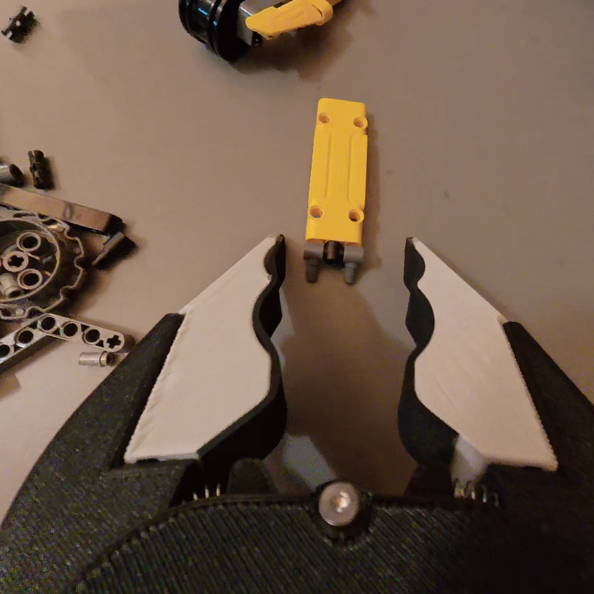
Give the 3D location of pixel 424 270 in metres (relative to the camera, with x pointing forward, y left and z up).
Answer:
(0.108, -0.041, 0.009)

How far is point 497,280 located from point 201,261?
0.132 metres

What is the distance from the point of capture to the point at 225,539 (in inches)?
2.04

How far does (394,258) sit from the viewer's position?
6.11 inches

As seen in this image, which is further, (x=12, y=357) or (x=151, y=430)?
(x=12, y=357)

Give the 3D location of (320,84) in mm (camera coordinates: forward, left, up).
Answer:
(171, -13, 107)

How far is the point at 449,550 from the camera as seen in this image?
47mm

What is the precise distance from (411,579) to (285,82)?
0.628 feet

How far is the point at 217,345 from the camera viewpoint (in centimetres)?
8.9

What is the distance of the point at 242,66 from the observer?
0.173 metres

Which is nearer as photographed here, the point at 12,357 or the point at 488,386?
the point at 488,386

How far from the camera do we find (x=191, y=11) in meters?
0.152

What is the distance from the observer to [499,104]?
0.169m

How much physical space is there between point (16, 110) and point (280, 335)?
151 millimetres

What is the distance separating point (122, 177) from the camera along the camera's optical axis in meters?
0.163

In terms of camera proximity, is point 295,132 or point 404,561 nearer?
point 404,561

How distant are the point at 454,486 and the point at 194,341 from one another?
6.5 centimetres
